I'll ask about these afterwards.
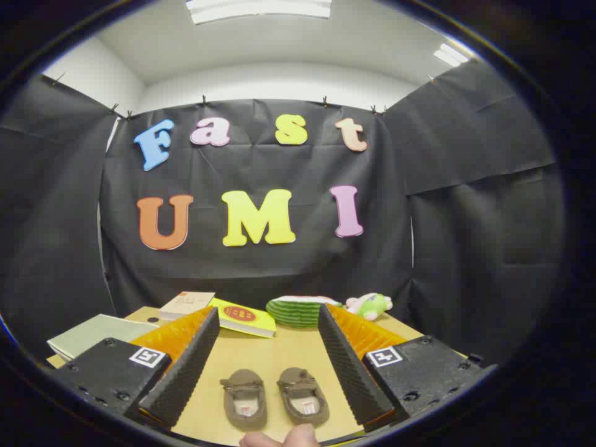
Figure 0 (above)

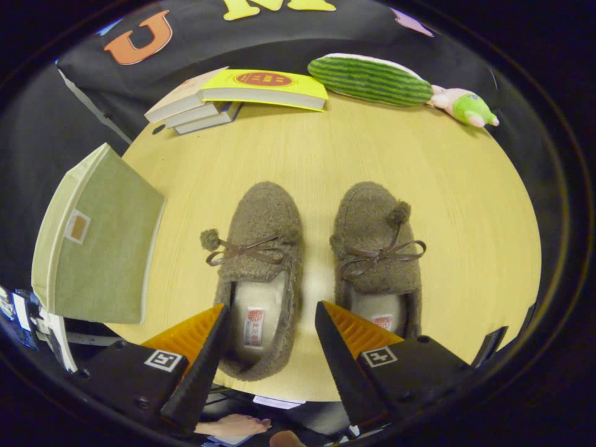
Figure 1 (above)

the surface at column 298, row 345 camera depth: 18.4 cm
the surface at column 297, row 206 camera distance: 26.7 cm
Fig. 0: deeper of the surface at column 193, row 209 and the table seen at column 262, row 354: The surface at column 193, row 209
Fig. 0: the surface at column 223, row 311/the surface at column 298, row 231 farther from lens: The surface at column 298, row 231
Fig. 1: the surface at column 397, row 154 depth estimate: 29.4 cm
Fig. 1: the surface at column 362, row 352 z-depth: 7.0 cm
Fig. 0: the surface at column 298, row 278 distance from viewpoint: 95.7 cm
